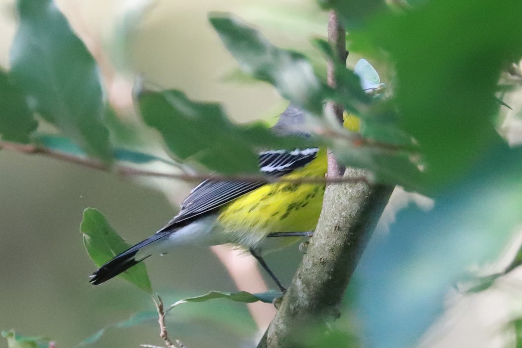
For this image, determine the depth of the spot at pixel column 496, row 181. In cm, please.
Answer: Roughly 12.5cm.
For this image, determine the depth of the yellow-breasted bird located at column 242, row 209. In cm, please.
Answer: Roughly 28.8cm.
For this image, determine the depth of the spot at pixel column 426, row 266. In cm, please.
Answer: Roughly 12.4cm.
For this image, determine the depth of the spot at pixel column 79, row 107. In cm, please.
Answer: Roughly 13.7cm.
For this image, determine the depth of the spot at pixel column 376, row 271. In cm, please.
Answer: Roughly 12.6cm.
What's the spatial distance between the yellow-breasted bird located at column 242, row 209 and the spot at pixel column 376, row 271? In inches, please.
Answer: Roughly 6.5in.
